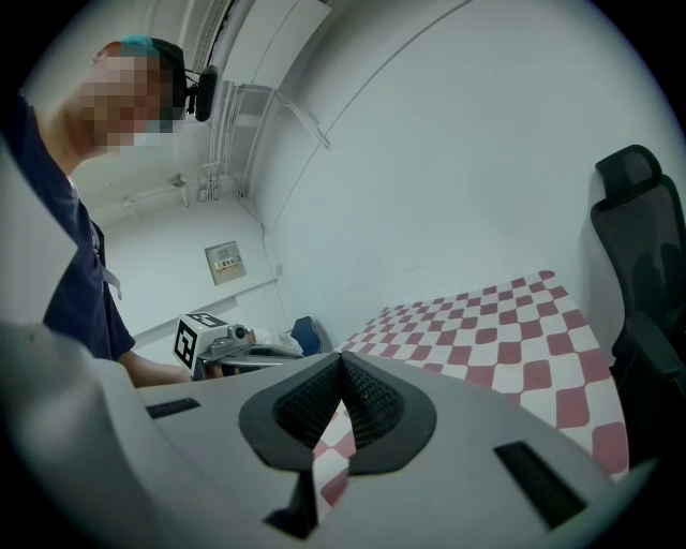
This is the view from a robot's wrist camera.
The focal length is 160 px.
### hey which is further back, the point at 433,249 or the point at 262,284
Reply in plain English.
The point at 262,284 is further away.

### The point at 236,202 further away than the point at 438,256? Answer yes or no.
Yes

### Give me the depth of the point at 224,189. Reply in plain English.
It's 1.72 meters away.

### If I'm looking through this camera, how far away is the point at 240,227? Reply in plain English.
1.89 meters or so.

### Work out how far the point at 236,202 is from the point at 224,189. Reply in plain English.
Roughly 0.24 meters in a straight line.

